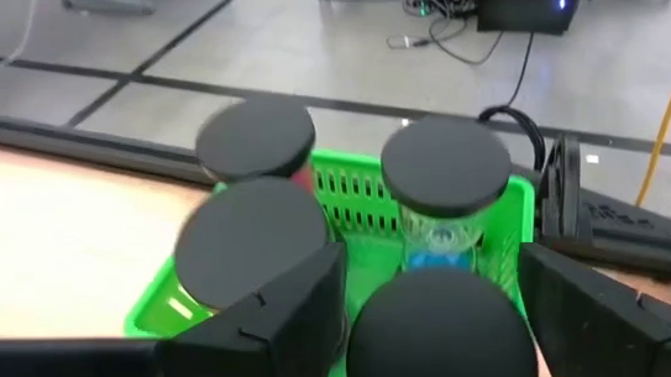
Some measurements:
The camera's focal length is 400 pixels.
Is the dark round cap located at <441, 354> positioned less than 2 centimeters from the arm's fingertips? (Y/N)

N

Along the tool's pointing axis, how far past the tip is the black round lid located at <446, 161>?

about 1.9 inches

